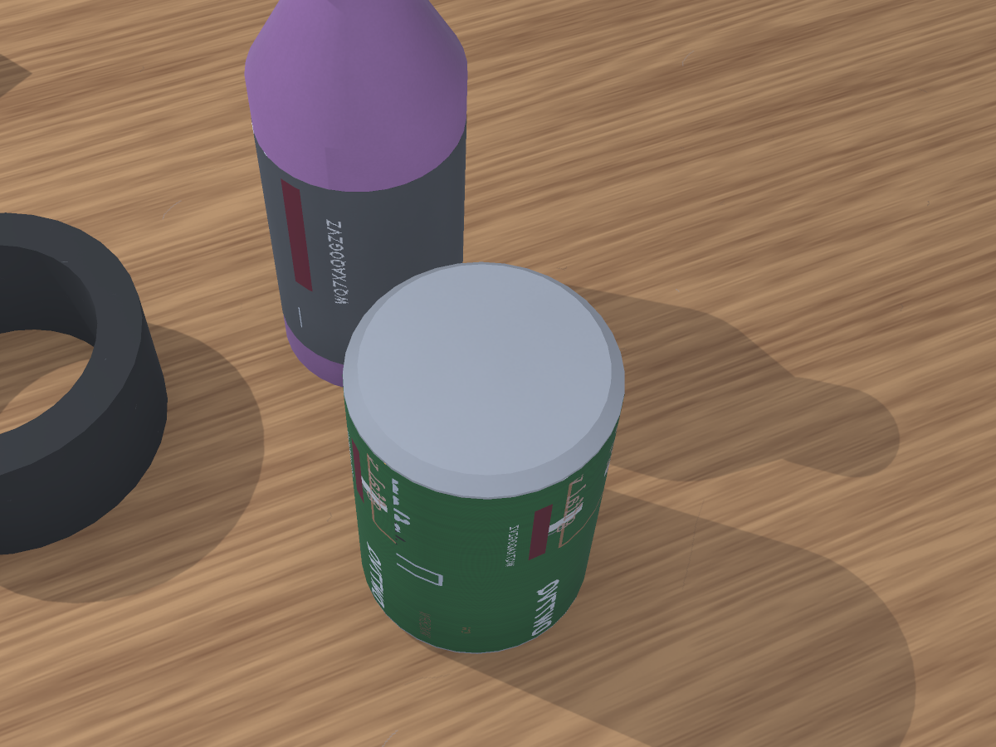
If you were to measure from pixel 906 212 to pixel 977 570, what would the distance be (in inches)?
6.14

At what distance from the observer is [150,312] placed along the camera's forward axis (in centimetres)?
48.1

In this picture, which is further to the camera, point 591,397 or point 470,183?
point 470,183

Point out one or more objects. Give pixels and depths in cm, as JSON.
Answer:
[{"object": "can", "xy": [480, 450], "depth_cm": 32.7}]

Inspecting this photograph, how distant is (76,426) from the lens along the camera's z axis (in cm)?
39.7

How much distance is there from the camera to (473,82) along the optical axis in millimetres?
553

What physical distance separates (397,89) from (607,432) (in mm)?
111

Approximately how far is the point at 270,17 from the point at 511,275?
0.100 m

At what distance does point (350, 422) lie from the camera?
338mm

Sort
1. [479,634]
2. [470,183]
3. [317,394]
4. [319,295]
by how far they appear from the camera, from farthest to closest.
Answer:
[470,183] > [317,394] > [319,295] > [479,634]

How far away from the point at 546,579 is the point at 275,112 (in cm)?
15.2

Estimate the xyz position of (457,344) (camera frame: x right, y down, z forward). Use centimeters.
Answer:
(-1.1, -0.7, 34.4)

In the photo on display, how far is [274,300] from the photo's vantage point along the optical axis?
0.486 metres

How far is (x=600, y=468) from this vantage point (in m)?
0.346

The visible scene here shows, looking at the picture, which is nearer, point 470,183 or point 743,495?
point 743,495

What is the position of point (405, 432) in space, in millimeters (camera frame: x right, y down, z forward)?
(-23, 15, 329)

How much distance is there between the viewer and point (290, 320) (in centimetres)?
45.5

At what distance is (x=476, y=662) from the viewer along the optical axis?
0.411m
